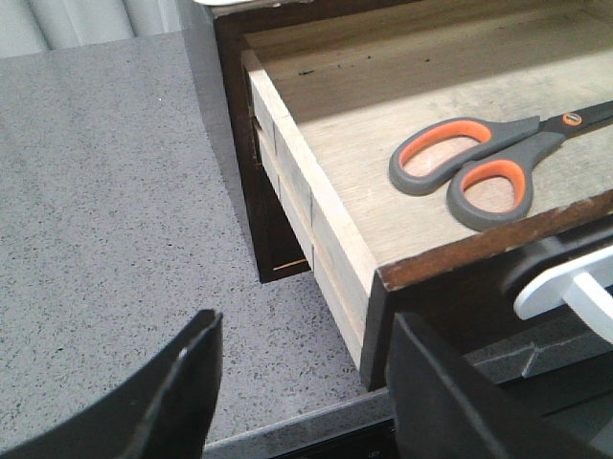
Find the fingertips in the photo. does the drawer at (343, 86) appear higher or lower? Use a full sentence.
In the photo, the drawer at (343, 86) appears higher than the fingertips.
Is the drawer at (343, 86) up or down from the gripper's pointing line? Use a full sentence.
In the gripper frame, pointing straight at the drawer at (343, 86) requires the gripper to move up.
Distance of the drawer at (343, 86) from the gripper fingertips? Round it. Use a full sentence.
Right now, the drawer at (343, 86) is 0.24 metres from the gripper tips.
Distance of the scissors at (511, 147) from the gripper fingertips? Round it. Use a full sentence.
Right now, the scissors at (511, 147) is 0.21 metres from the gripper tips.
